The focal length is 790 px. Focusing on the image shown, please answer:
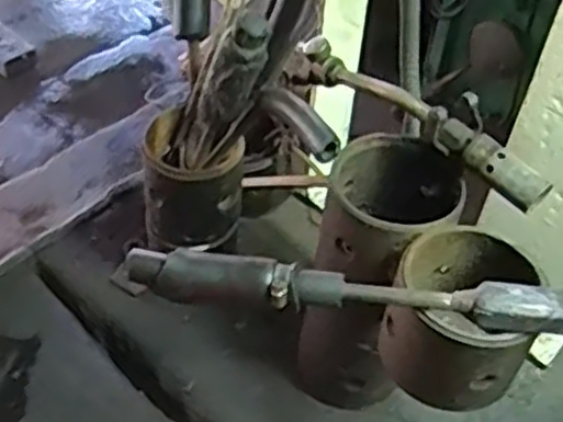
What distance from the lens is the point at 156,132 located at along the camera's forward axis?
0.636 m

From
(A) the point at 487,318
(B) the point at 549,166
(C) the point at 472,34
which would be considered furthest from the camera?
(C) the point at 472,34

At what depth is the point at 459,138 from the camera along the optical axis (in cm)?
52.0

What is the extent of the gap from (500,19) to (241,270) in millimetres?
1761

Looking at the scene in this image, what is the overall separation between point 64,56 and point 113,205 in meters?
2.138

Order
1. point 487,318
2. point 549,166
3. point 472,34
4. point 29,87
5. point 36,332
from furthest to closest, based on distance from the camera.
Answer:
point 29,87 > point 472,34 > point 549,166 > point 36,332 > point 487,318

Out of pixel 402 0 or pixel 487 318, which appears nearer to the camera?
pixel 487 318

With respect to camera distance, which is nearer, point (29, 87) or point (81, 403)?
point (81, 403)

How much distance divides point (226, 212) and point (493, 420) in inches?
11.13

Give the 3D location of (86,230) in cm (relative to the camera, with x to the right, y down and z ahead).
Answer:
(-19.3, 1.9, 77.3)

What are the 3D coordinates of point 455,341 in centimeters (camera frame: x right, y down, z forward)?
(9.8, 7.3, 44.8)

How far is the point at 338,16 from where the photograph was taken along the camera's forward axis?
24.90 inches

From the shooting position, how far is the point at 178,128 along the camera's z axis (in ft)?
2.111

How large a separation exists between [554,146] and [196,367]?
403 mm

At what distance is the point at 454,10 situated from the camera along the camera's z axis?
207.8cm

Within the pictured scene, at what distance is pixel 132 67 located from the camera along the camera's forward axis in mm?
2834

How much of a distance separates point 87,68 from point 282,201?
7.089 ft

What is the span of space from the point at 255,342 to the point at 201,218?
0.125 meters

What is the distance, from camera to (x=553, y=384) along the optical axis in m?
0.689

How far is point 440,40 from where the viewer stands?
84.63 inches

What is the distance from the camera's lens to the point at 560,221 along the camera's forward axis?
0.820 m

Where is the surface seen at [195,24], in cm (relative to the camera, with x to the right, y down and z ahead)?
(-6.6, -14.4, 61.0)

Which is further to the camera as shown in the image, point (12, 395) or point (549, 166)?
point (549, 166)
